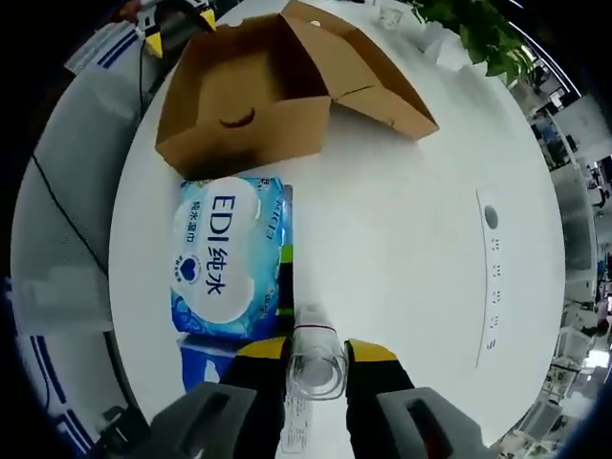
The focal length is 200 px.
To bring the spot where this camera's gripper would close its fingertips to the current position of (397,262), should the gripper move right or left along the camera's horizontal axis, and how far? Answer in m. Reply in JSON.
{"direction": "right", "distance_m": 0.079}

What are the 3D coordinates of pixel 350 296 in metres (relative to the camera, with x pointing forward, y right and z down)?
(0.202, 0.036, 0.052)

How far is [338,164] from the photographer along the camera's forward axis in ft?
0.713

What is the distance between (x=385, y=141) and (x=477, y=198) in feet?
0.568

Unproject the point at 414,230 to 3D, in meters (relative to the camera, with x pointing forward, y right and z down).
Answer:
(0.216, 0.116, -0.018)

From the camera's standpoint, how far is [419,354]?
0.201 meters

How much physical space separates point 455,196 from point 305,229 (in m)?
0.216

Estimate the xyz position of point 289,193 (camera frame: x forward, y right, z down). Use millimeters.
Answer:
(204, -27, -55)

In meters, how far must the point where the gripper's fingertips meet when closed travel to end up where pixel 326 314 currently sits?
0.072

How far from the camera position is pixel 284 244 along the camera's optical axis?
0.199 m

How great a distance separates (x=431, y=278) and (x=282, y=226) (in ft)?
0.596

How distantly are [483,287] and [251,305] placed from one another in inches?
12.07

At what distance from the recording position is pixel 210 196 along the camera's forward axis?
138 mm

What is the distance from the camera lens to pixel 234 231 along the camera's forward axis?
135 mm

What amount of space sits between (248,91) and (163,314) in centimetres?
32.0

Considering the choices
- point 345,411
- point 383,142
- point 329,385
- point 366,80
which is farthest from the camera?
point 383,142

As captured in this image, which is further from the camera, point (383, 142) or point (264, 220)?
point (383, 142)

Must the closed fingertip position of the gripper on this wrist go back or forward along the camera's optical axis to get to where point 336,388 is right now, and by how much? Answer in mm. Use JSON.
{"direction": "back", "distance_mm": 46}

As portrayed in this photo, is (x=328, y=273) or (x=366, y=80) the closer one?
(x=366, y=80)

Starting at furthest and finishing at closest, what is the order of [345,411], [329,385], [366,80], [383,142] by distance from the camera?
[383,142] > [345,411] > [366,80] > [329,385]

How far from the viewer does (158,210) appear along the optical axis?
0.193 metres

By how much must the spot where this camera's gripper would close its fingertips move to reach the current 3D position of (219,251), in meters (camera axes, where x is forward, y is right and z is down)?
(0.003, -0.079, -0.052)

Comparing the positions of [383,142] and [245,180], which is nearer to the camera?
[245,180]

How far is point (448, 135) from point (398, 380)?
35.3 cm

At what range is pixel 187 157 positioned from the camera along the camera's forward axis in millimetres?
144

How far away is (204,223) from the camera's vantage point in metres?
0.133

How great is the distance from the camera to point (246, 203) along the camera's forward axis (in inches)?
5.55
